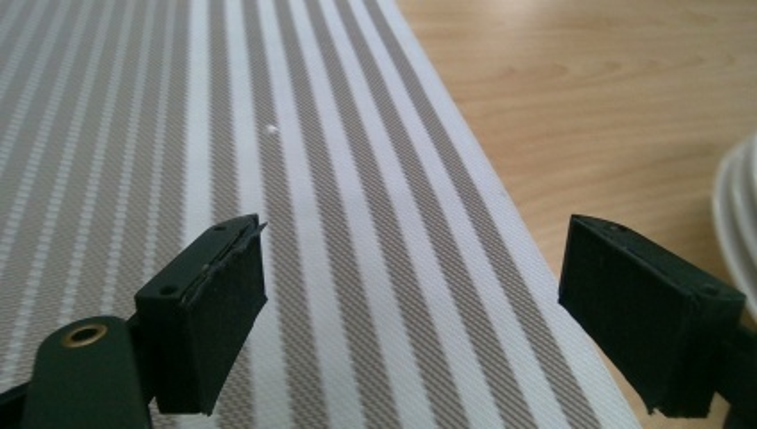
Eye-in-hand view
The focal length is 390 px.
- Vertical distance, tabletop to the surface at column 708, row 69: 0 millimeters
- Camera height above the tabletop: 140 millimeters
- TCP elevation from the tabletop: 46 millimeters
